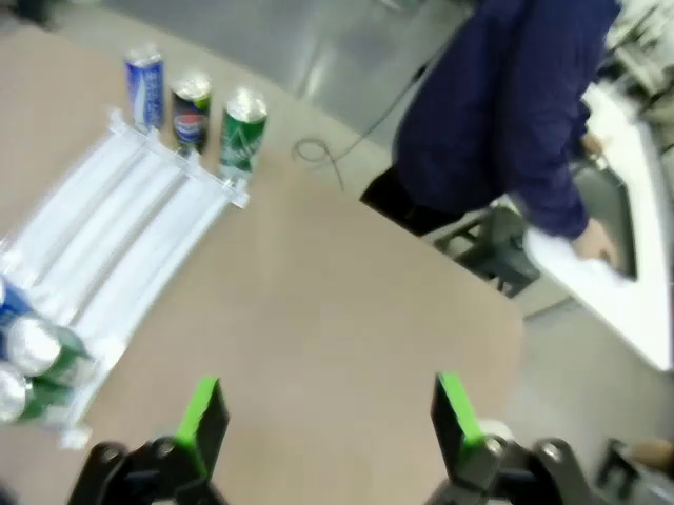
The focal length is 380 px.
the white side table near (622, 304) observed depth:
72 centimeters.
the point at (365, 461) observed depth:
42 centimeters.
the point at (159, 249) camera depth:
43 centimeters.
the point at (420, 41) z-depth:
248 centimeters.
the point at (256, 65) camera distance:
185 centimeters.
